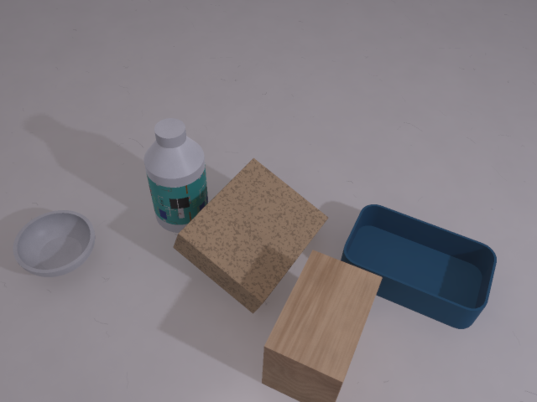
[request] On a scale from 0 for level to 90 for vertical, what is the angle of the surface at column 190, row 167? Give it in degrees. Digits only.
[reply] 55
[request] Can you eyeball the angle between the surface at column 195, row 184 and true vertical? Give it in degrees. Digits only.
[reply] 0
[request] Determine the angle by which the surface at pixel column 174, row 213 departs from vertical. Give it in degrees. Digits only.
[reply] 0
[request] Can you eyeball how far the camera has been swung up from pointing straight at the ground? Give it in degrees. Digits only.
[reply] 41
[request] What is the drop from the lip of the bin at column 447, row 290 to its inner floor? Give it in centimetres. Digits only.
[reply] 3.5
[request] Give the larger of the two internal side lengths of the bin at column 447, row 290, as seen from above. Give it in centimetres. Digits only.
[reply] 14.1
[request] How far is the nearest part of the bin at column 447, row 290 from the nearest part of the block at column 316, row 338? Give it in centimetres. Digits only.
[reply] 3.1
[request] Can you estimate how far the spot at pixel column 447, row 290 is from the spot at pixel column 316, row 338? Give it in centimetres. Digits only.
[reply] 19.5
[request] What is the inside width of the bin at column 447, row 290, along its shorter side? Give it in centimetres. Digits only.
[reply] 8.2
